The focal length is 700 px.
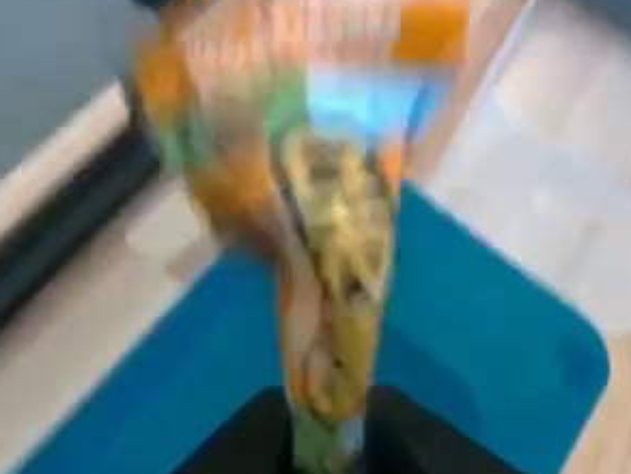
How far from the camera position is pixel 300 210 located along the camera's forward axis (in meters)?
0.081

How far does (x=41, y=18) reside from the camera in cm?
128.6

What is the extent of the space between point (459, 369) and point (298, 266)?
0.686 ft

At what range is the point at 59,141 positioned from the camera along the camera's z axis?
294mm

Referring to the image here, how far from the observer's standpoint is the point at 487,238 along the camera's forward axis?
33.8 centimetres

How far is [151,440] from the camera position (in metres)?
0.239

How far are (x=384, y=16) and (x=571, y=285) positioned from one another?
282 millimetres

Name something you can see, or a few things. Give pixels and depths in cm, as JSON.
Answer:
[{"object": "orange-and-green granola bar", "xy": [306, 186], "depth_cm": 8.1}, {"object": "wrapper", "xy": [326, 397], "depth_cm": 8.3}]

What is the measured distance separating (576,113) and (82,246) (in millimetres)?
272

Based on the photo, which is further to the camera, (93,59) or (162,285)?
(93,59)

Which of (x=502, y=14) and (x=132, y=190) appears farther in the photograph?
(x=502, y=14)

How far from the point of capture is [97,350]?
259mm

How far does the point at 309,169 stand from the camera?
8.1 centimetres

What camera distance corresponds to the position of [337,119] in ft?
0.270

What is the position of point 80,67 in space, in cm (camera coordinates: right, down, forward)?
(-42.4, -30.3, 125.7)

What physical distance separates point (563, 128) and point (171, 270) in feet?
0.748

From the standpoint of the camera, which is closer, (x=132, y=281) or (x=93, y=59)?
(x=132, y=281)

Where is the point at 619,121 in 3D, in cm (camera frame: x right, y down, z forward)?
(16.6, -6.2, 40.1)
